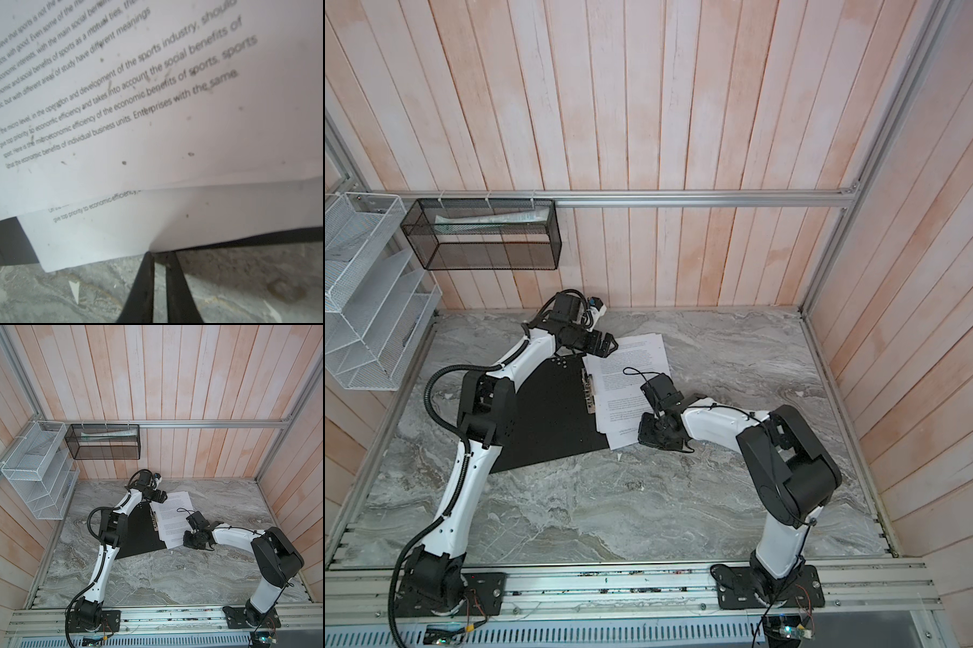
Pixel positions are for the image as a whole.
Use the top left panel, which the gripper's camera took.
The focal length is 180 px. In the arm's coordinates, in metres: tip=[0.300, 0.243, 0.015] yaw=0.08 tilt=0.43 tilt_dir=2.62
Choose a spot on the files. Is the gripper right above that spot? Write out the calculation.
Files: at (165, 112)
Going straight down, the gripper lands at: (160, 257)
Gap right in the image ≈ 0.004 m
Gap up in the image ≈ 0.071 m
Image right, in the arm's axes = (cos(yaw), sin(yaw)) = (cos(0.08), sin(0.08)) = (0.997, 0.080)
Image up, in the arm's axes = (-sin(yaw), cos(yaw)) = (-0.080, 0.997)
Move = gap right × image right + gap up × image up = 0.004 × (0.997, 0.080) + 0.071 × (-0.080, 0.997) = (-0.002, 0.071) m
Goal = tip + move = (0.300, 0.243) + (-0.002, 0.071) = (0.298, 0.314) m
Distance to move = √((-0.002)² + 0.071²) = 0.071 m
Lined up (within 0.02 m)? 0.071 ≥ 0.02, so no
